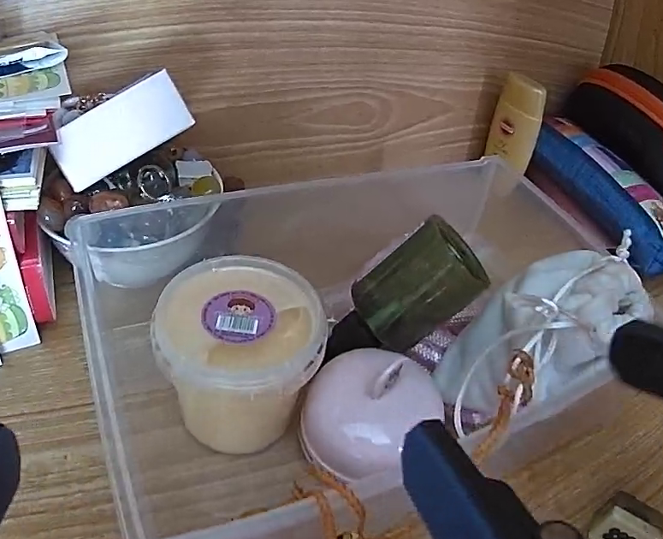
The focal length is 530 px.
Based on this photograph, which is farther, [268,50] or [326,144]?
[326,144]

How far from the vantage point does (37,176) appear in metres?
0.204

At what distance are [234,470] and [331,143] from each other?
0.838ft

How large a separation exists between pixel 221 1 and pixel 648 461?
0.371m

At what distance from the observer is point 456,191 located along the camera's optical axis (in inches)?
12.50

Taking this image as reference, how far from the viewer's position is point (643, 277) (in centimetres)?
38.8

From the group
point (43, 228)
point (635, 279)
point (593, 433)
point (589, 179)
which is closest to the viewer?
point (635, 279)

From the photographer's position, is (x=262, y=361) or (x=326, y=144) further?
(x=326, y=144)

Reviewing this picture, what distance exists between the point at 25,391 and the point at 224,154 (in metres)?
0.206

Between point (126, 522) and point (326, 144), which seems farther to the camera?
point (326, 144)

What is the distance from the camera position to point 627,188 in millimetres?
364

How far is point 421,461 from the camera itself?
0.104 metres

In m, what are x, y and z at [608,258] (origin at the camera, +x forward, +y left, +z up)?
(0.215, -0.127, 0.005)

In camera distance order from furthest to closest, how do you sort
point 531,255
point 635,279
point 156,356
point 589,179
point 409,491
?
point 589,179
point 531,255
point 635,279
point 156,356
point 409,491

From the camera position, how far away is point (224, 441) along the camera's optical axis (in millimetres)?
209

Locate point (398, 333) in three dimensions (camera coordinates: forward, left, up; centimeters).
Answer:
(22.8, -3.0, -2.7)

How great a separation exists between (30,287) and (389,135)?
29.2 centimetres

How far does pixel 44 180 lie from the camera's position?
0.243 metres

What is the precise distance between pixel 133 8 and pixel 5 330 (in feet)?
0.652

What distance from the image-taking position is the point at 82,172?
23.8 cm

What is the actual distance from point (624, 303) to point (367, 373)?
0.383ft

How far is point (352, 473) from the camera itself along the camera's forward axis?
0.667ft

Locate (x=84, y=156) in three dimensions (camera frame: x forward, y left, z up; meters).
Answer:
(0.235, 0.120, 0.057)
